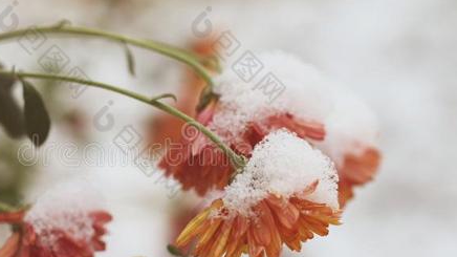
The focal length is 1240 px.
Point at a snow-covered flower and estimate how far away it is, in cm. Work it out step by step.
Pixel: (249, 121)
Edges: (168, 173), (321, 75)
Size in pixels = sqrt((321 - 168)**2 + (173 - 75)**2) = 182 px
Real size ~ 5.6 cm
Depth = focal length * real size / size in pixels = 1240 * 5.6 / 182 = 38.2 cm
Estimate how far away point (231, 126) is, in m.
0.374
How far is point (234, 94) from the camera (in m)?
0.386
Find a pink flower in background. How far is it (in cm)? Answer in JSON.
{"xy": [50, 241], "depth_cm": 38.9}
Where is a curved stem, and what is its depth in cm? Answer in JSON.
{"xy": [112, 88], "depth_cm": 36.2}
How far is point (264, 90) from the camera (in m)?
0.390
